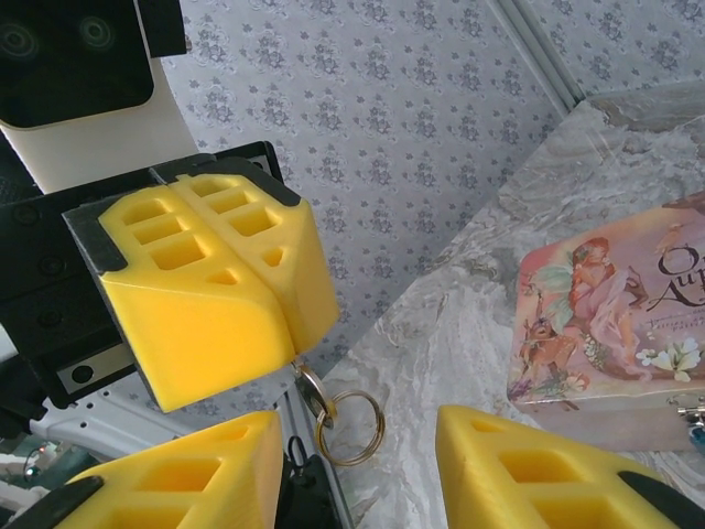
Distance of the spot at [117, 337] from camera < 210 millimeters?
yep
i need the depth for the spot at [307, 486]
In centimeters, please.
56.3 centimeters
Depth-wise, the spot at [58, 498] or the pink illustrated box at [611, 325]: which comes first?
the spot at [58, 498]
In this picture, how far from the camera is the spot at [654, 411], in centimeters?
28.7 centimeters
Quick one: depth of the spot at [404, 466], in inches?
19.4 inches
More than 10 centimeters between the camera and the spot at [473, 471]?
nope
